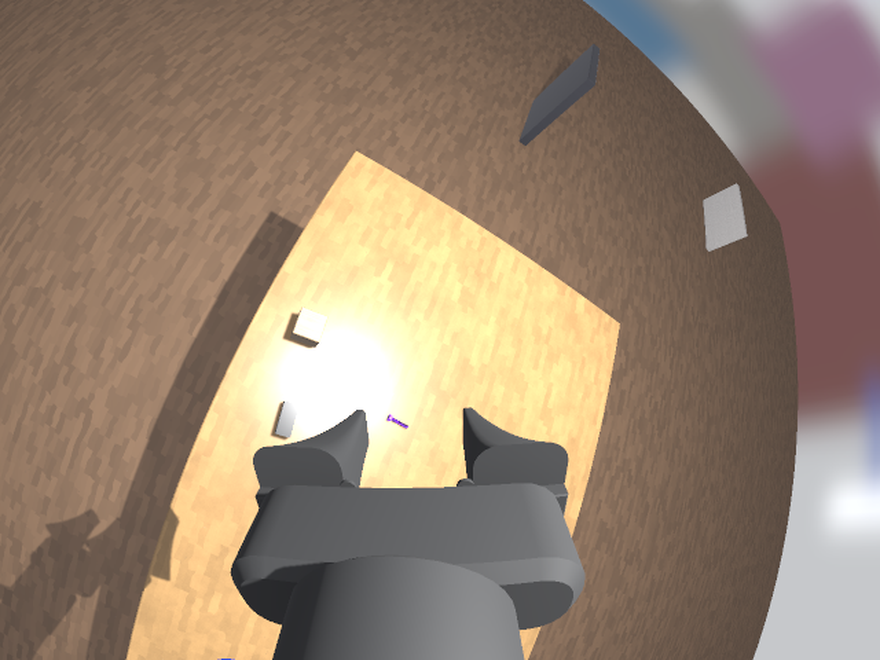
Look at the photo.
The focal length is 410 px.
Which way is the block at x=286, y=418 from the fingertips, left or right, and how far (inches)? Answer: The lateral move that lines the hand up with the block at x=286, y=418 is 7.6 inches left.
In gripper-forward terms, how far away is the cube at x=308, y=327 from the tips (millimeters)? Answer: Depth-wise, along the approach, the cube at x=308, y=327 lies in front of the fingers by 380 millimeters.
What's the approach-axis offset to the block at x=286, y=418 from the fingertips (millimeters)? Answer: Counting only the direction the gripper points, the block at x=286, y=418 is ahead of the jaw tips by 321 millimeters.
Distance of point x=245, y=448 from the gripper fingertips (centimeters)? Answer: The separation between the fingertips and point x=245, y=448 measures 44.7 centimeters.
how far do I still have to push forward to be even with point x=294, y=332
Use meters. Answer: The fingertips would come level with point x=294, y=332 after a forward move of 0.369 meters.
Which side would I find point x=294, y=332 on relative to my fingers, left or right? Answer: Aligning the TCP with point x=294, y=332 requires a shift to the left.
